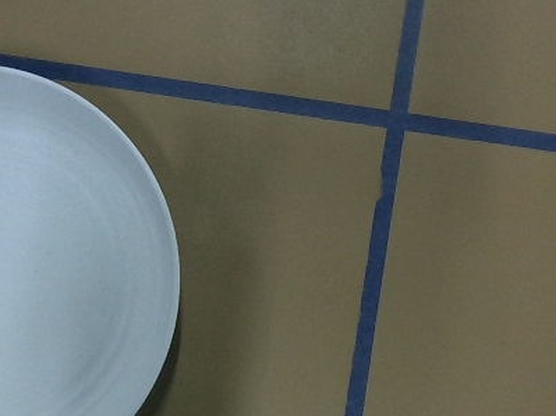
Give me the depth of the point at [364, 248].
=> It's about 357 millimeters away.
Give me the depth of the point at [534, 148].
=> It's about 362 millimeters away.
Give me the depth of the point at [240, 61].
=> It's about 367 millimeters away.
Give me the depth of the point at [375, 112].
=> It's about 364 millimeters away.
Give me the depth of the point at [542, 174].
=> It's about 360 millimeters away.
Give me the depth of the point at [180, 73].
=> It's about 366 millimeters away.
